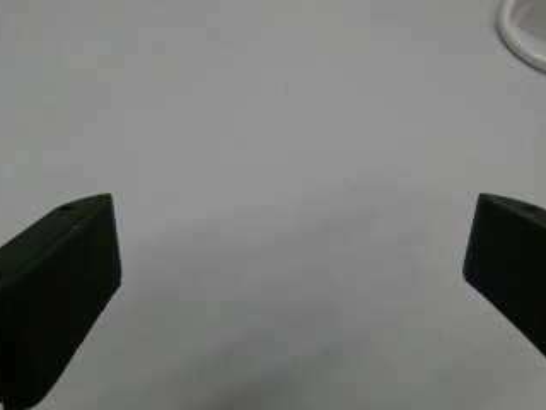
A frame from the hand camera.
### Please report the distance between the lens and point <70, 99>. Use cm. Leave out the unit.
19.3

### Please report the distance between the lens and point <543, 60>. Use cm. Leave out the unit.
22.3

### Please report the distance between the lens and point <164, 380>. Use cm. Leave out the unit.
12.0

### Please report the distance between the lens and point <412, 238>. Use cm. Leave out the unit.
15.4

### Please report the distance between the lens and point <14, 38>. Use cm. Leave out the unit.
22.2

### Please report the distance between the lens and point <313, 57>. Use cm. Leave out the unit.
22.2

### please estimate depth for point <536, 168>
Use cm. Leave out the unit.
17.8

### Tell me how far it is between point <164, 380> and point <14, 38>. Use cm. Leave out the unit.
22.5

